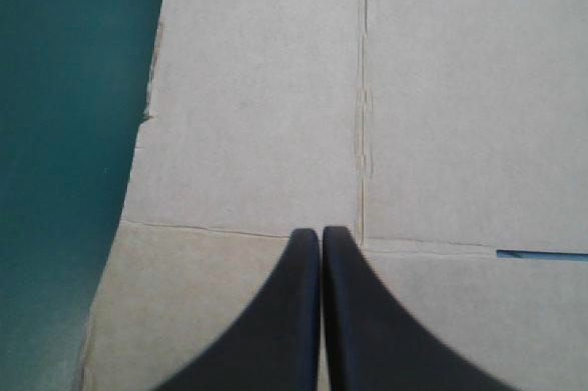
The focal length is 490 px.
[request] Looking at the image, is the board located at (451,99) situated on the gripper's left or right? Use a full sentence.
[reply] The lateral correction needed for the board located at (451,99) is to the right.
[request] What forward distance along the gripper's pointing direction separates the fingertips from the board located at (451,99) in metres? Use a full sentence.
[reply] Measured along the approach axis, the fingertips are short of the board located at (451,99) by 0.133 m.
